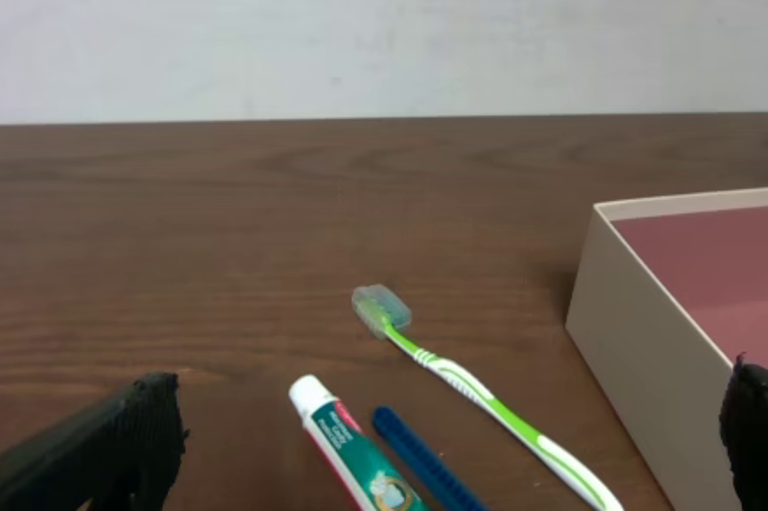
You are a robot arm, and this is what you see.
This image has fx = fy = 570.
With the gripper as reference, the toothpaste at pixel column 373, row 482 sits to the left.
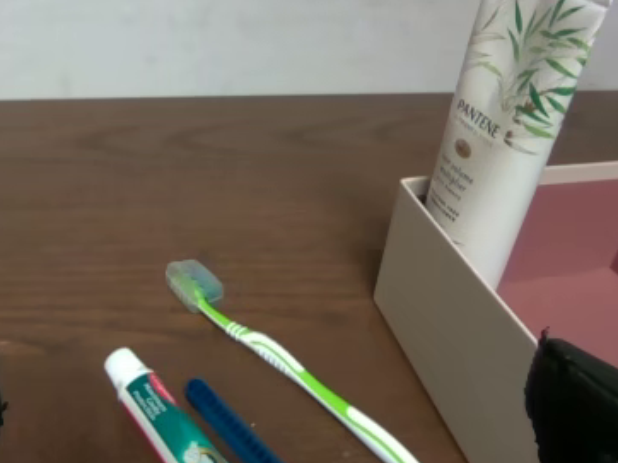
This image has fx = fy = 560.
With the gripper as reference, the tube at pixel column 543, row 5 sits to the right.
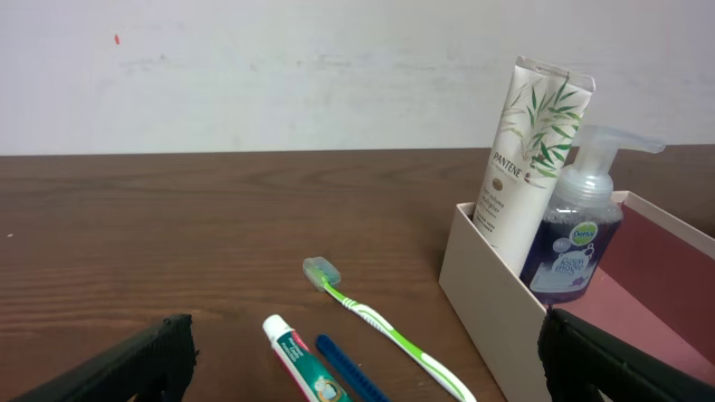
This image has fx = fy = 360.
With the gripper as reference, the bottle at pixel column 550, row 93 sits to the right.
